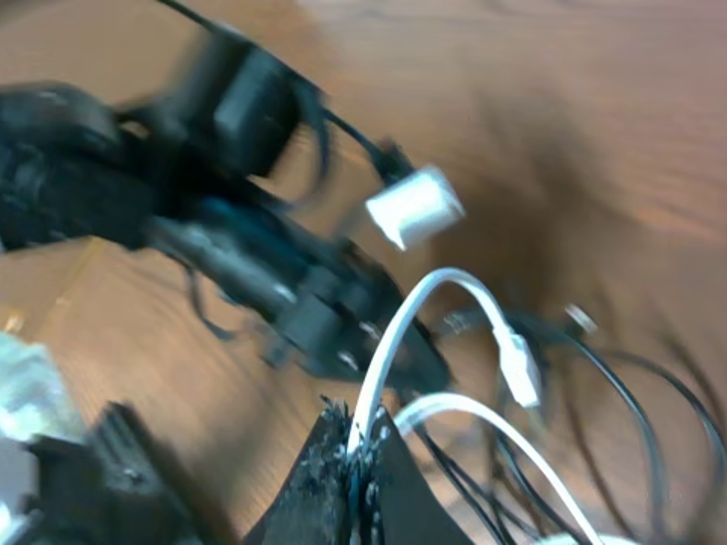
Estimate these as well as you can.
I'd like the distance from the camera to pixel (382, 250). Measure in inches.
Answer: 19.0
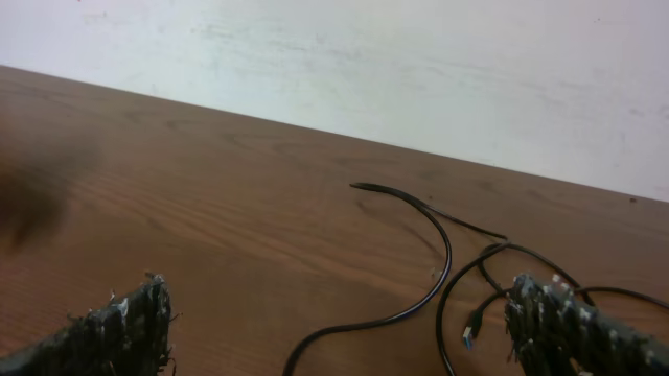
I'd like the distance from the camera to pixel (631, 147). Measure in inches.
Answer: 20.0
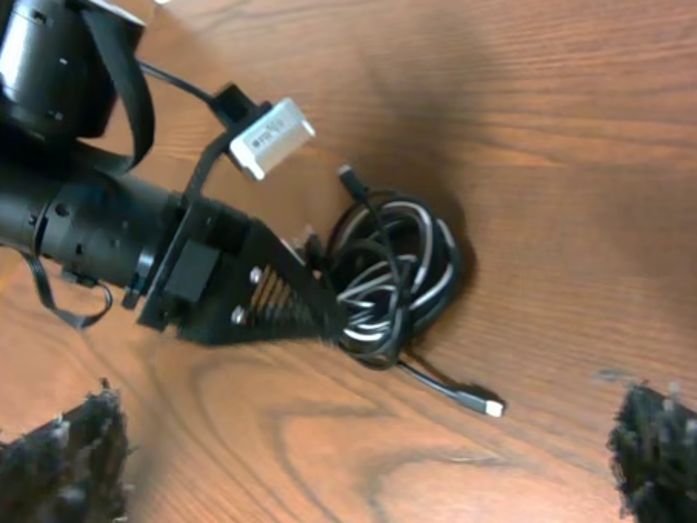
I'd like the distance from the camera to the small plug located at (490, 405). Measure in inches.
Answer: 10.7
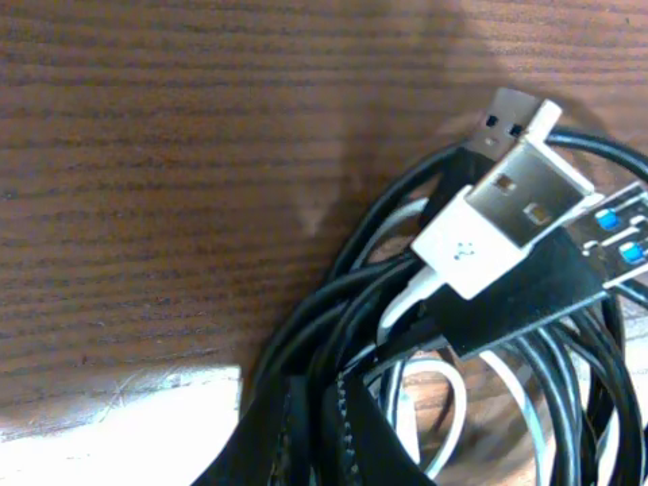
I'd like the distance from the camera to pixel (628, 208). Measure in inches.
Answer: 3.3
